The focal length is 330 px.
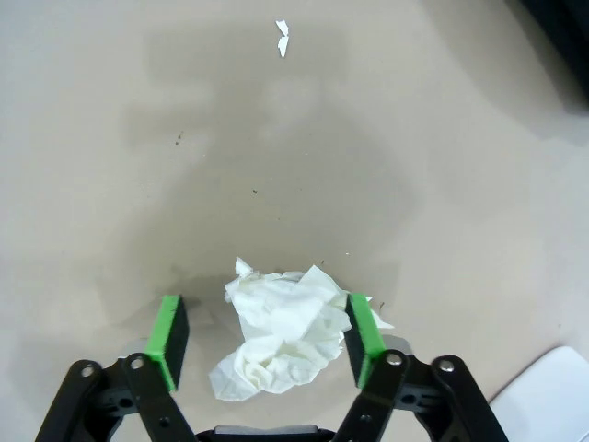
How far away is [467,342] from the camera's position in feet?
0.633

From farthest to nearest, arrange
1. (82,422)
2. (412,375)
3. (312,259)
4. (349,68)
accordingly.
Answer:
(312,259) > (349,68) > (412,375) > (82,422)

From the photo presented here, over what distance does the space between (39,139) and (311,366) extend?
0.154 meters

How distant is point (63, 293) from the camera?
0.138 m

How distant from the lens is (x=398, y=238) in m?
0.155

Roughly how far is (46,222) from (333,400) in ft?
0.619

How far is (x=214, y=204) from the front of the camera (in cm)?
13.6

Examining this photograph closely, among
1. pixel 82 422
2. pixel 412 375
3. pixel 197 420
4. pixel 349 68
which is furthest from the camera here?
pixel 197 420

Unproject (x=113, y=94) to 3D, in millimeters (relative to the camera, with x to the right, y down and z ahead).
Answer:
(-72, -53, 113)

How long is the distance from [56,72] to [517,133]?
0.730ft

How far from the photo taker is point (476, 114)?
139 millimetres

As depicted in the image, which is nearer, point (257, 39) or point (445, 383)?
point (445, 383)

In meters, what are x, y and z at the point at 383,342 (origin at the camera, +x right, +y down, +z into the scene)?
(0.031, 0.039, 0.110)

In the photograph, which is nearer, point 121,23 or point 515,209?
point 121,23

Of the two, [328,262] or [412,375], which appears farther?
[328,262]

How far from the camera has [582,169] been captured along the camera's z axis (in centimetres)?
16.3

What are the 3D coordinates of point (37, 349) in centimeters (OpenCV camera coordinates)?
(-15.2, 7.1, 14.8)

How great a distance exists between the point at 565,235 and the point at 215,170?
22.7 centimetres

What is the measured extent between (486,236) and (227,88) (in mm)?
150

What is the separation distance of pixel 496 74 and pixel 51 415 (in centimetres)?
22.1

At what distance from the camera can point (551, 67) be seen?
0.443 ft

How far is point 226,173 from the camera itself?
0.132 m

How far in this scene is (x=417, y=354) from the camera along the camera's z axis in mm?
188
